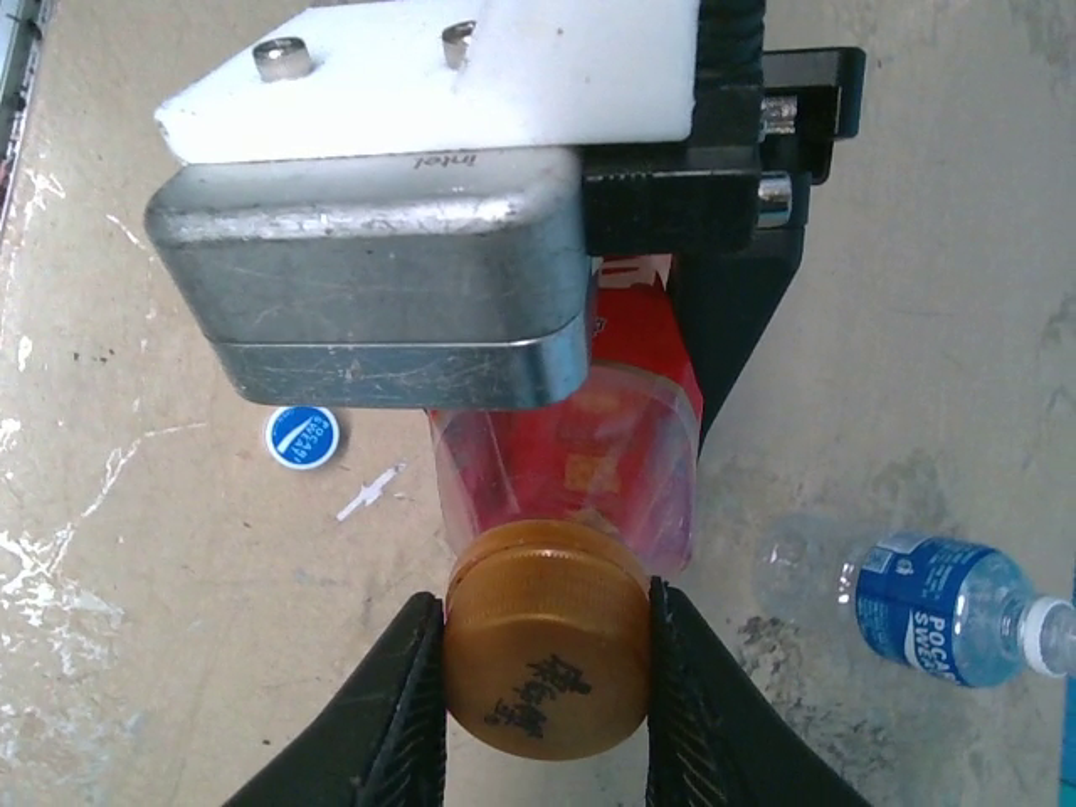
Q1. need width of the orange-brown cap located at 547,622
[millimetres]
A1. 23 millimetres

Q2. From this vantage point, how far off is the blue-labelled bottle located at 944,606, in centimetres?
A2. 27.9 centimetres

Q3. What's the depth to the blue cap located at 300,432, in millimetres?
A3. 272 millimetres

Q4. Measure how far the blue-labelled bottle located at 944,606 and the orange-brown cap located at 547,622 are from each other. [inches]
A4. 10.7 inches

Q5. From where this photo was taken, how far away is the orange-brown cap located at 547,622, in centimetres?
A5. 7.9 centimetres

